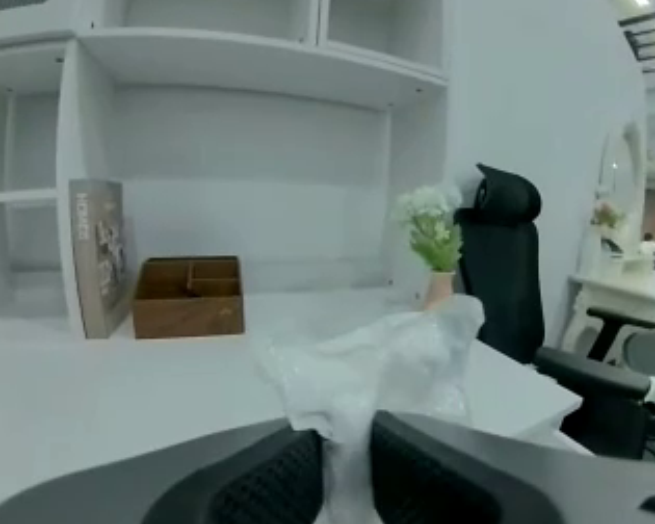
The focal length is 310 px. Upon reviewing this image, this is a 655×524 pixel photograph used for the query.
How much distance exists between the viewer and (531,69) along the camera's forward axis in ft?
2.989

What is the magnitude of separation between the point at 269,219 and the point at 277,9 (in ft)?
1.684

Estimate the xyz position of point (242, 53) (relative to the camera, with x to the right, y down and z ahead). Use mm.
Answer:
(-150, -361, 480)

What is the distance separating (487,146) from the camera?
0.905 m

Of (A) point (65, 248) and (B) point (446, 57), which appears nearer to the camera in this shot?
(A) point (65, 248)

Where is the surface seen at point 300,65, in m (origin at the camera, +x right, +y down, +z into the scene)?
(-0.053, -0.368, 0.534)

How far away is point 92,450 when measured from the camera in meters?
0.238

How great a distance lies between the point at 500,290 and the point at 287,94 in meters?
0.788

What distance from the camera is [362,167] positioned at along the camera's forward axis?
2.623 feet

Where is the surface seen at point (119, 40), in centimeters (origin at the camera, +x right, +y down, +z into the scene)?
(-33.2, -35.1, 39.0)

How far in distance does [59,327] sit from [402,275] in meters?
0.772

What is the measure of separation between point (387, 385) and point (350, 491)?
4.0 cm

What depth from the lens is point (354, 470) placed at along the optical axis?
0.094 metres

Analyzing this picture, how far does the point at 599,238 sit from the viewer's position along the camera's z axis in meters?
1.146

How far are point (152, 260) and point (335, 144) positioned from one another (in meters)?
0.502

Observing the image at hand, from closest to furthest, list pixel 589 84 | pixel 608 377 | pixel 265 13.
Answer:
pixel 608 377
pixel 265 13
pixel 589 84

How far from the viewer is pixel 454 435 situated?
0.262 ft

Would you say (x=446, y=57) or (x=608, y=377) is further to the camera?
(x=446, y=57)

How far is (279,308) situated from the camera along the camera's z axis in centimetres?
66.8

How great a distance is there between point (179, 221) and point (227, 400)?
46.4cm

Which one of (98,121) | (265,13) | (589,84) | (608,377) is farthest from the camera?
(589,84)

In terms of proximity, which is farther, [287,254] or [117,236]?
[287,254]

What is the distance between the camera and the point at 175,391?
35.5 centimetres
